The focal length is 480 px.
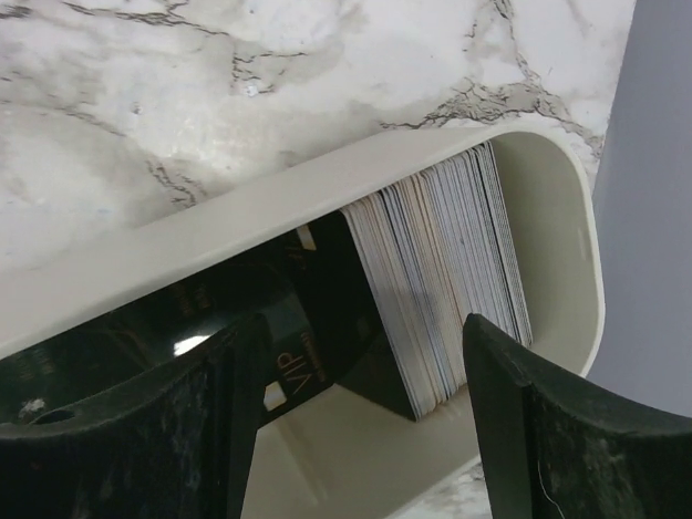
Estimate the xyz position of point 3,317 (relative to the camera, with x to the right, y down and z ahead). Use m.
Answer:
(-0.082, 0.014, 0.121)

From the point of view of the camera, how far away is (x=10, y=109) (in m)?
0.154

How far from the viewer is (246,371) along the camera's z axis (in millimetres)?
125

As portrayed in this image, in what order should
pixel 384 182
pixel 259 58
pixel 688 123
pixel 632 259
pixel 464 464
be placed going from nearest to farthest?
pixel 384 182, pixel 464 464, pixel 259 58, pixel 688 123, pixel 632 259

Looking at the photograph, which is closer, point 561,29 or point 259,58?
point 259,58

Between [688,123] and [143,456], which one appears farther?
[688,123]

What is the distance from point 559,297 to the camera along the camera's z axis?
0.172m

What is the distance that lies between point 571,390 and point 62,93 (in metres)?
0.168

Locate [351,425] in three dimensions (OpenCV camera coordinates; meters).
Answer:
(0.002, 0.065, 0.186)

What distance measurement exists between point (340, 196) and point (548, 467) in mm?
79

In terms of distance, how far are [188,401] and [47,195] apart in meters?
0.110

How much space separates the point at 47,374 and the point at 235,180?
9.3 centimetres

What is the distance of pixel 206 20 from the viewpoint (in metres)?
0.168

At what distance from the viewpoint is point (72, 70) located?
15.7 centimetres

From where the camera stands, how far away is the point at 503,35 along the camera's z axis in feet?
0.697

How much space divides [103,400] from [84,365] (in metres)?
0.103

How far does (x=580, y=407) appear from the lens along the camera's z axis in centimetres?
7.2

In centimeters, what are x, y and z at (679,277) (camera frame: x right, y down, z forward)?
(18.3, 1.0, 24.9)

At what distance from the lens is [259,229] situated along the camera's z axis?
0.117 m

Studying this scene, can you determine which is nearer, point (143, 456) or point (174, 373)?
point (143, 456)

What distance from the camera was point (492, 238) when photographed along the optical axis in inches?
6.35

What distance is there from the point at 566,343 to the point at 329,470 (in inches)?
3.86

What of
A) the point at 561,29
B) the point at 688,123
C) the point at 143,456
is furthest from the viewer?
the point at 688,123
